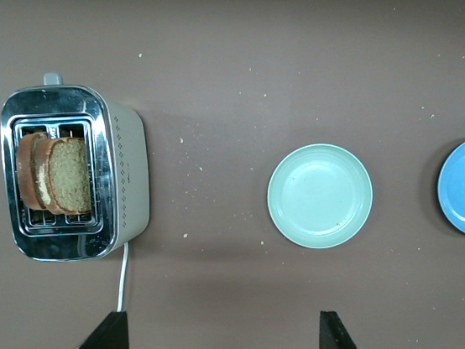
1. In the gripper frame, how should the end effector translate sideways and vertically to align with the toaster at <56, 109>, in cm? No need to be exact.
Move 25 centimetres left and 15 centimetres up.
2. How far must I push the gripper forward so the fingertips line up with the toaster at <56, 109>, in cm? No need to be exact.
About 29 centimetres along the axis.
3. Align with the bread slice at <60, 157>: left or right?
My answer: left.
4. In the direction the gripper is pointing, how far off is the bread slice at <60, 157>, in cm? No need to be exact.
Something like 27 centimetres.
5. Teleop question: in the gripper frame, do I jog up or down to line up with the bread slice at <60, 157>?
Go up.
